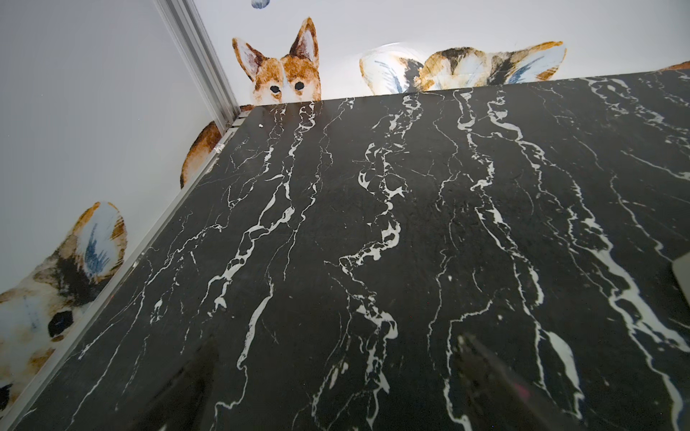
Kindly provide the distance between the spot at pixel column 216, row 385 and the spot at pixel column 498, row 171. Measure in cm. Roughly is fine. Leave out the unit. 29
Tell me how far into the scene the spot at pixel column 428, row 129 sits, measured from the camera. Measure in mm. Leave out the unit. 303
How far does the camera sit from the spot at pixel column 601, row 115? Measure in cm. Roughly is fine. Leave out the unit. 27
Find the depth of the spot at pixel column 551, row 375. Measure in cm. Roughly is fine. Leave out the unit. 13
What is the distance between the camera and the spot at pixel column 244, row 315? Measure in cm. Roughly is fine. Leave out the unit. 18
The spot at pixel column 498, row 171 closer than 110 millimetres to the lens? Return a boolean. false
